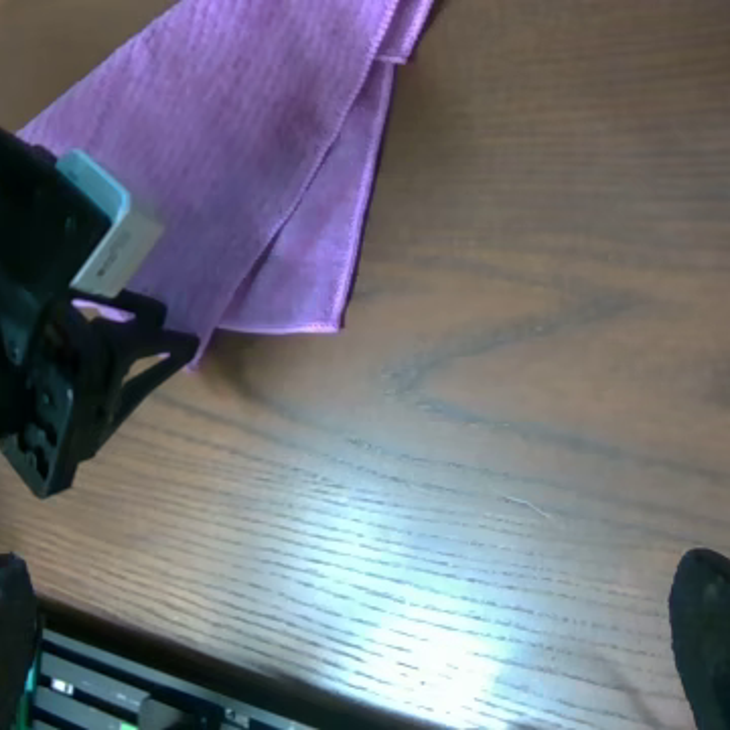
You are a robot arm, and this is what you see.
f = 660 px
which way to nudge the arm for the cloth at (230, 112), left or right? left
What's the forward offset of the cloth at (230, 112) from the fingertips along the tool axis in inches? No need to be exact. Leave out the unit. 12
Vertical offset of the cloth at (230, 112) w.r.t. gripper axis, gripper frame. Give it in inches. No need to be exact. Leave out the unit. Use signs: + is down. -2
